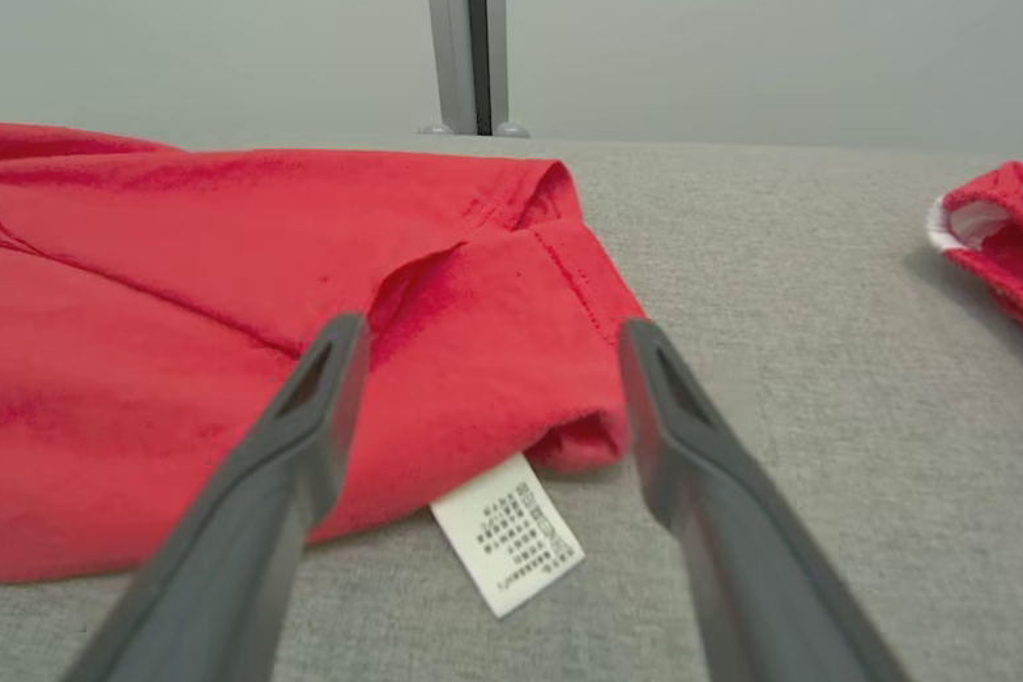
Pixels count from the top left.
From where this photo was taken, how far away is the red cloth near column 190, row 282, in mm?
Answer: Roughly 206 mm
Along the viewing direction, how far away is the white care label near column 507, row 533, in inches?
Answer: Roughly 5.9 in
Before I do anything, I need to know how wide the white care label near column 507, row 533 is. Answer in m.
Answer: Roughly 0.025 m
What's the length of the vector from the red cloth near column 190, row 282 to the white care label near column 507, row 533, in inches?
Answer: Roughly 5.2 in
